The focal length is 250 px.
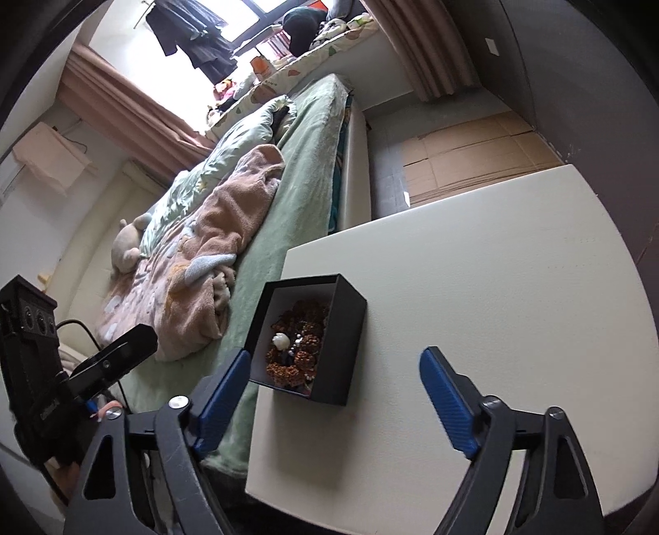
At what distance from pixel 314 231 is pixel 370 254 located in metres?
0.223

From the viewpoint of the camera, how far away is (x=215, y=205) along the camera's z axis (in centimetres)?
52.1

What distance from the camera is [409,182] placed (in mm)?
975

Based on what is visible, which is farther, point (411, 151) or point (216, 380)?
point (411, 151)

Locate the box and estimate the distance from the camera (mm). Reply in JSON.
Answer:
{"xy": [344, 342], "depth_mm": 229}

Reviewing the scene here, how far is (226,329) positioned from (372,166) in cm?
109.7

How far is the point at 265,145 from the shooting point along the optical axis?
0.618 meters

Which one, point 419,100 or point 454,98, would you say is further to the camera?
point 419,100

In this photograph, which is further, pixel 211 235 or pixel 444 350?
pixel 211 235

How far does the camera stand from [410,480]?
0.505 feet

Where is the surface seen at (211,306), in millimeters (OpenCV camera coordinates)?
(-200, 38, 382)

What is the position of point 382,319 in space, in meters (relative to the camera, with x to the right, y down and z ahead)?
(0.049, 0.036, 0.250)

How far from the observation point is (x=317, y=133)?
66.3 cm

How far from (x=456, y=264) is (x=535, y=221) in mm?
102

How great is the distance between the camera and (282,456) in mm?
225

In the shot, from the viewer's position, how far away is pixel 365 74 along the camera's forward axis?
1.155m

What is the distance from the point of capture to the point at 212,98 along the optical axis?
1.759 meters

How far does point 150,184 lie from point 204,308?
2277mm
